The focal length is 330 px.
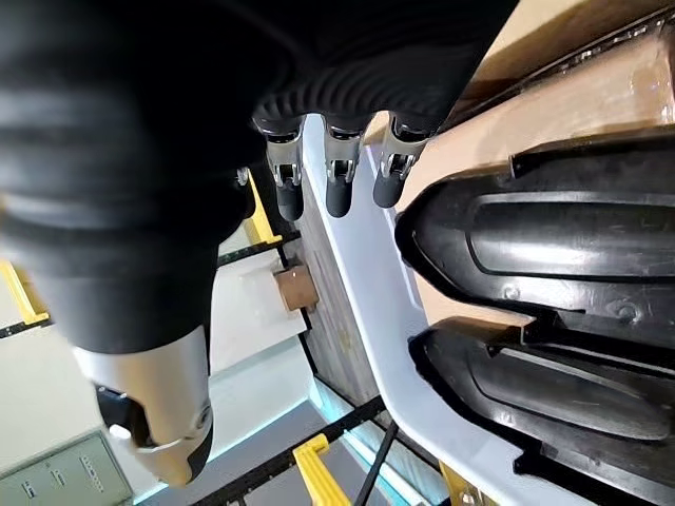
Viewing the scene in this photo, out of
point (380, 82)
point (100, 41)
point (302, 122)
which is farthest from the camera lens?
point (302, 122)

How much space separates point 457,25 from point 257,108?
0.039 m

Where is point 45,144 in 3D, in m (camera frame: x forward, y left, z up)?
(0.046, 0.038, 0.017)

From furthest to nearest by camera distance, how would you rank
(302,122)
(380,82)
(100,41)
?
1. (302,122)
2. (380,82)
3. (100,41)

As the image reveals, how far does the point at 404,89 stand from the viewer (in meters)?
0.074

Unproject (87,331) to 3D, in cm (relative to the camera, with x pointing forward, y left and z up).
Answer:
(6.5, 4.6, -1.2)

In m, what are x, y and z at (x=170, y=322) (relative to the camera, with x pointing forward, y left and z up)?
(0.069, 0.031, -0.011)

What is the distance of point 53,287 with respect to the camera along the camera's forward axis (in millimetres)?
60

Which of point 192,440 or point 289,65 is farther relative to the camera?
point 192,440

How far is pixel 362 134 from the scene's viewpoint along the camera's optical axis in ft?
0.448

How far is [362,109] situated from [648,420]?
302 mm

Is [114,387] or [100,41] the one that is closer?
[100,41]

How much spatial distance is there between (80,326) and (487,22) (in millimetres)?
96

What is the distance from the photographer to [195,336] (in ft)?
0.256

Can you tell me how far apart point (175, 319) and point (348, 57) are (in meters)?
0.062

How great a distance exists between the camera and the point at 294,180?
164 mm

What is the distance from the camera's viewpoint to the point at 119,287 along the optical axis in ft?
0.199

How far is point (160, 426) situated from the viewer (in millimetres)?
82

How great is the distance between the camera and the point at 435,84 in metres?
0.074

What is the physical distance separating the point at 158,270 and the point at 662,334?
0.951 ft

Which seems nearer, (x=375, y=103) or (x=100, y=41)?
(x=100, y=41)

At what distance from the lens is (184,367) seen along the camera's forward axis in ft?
0.253
